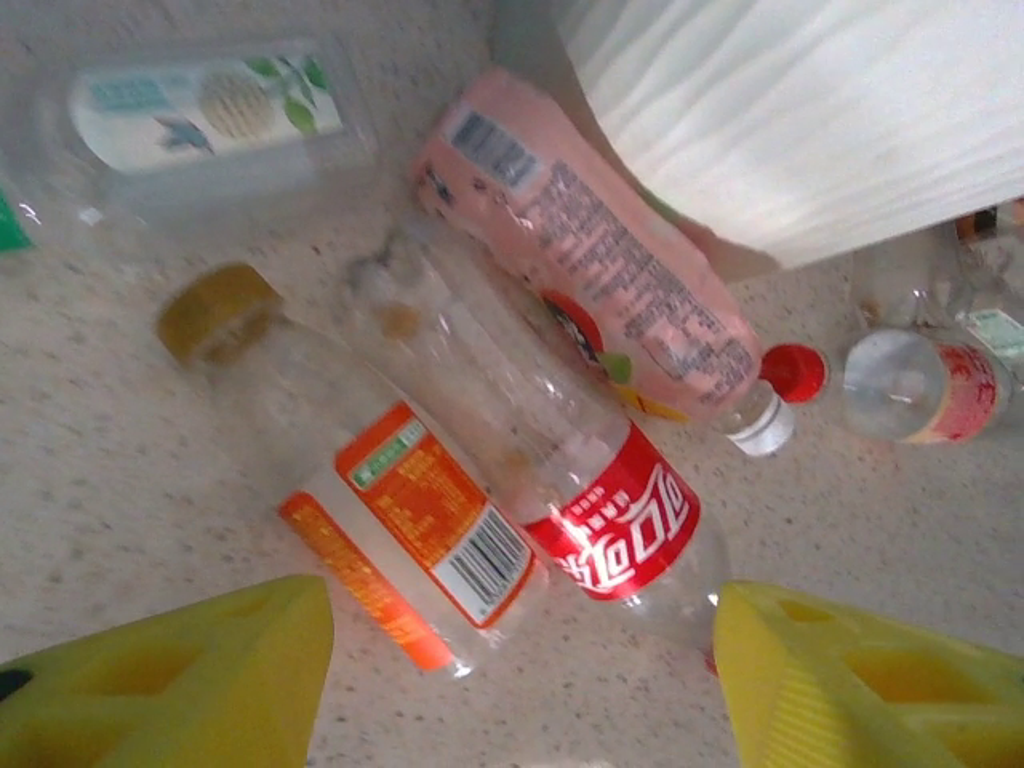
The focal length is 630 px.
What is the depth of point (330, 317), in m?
0.258
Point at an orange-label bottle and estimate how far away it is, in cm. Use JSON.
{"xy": [407, 544], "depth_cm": 19.7}
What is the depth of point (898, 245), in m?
0.415
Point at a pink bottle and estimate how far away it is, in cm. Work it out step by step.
Pixel: (592, 288)
Edge pixels: (448, 114), (783, 440)
Size in the image = √((783 - 448)² + (440 - 114)²) = 467 px
Physical size ≈ 20.1 cm
Distance from the camera = focal length × physical size / size in the image = 630 × 20.1 / 467 = 27.1 cm
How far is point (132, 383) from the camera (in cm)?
22.5
